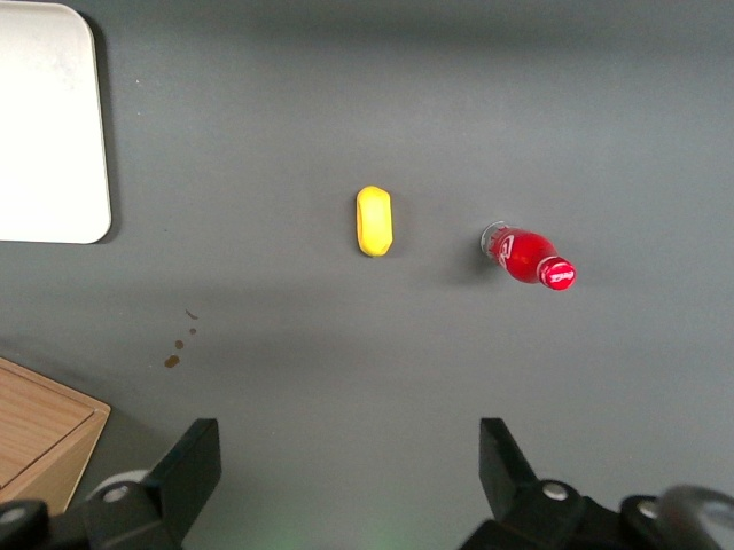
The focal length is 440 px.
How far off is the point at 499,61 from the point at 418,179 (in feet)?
0.534

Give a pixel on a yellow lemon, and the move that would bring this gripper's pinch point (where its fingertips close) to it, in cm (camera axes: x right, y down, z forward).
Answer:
(376,220), offset (1.5, -11.6, 34.8)

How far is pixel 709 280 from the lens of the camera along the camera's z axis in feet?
1.878

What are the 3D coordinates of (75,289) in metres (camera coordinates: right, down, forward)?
(-0.379, 0.017, 0.559)

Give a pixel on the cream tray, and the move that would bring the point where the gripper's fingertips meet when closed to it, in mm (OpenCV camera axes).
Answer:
(47,120), offset (-370, -235, 356)

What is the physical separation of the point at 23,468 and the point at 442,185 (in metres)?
0.556

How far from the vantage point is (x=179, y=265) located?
0.555 m

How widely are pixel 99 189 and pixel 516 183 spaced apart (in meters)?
0.507

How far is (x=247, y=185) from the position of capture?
53.4 centimetres

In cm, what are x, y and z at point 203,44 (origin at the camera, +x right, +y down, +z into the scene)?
(-19.2, -26.4, 49.8)

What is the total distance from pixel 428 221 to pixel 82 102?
0.429 metres

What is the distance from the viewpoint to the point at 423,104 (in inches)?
20.35

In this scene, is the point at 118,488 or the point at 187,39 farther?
the point at 187,39

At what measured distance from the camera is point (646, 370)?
60.0 centimetres

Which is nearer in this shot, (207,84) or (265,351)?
(207,84)

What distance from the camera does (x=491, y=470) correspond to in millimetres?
119

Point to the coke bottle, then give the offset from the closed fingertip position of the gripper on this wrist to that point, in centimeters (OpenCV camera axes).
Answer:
(524, 257), offset (15.7, -7.1, 27.1)

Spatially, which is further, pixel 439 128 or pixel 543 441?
pixel 543 441

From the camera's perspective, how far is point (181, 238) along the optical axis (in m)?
0.547

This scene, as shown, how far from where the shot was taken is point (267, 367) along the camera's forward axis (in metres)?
0.587
